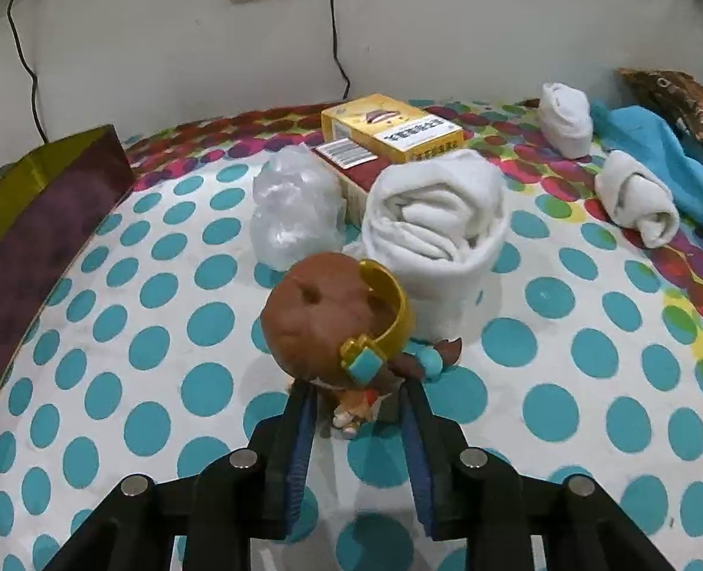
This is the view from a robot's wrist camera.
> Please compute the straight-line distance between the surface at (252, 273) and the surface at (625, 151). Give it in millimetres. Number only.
307
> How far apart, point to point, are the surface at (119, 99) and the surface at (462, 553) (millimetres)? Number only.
472
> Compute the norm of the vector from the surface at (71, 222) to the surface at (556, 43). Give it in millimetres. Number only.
437
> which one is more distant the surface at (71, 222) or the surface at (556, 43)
surface at (556, 43)
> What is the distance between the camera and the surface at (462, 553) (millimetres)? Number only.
89
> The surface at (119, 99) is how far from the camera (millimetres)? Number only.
312
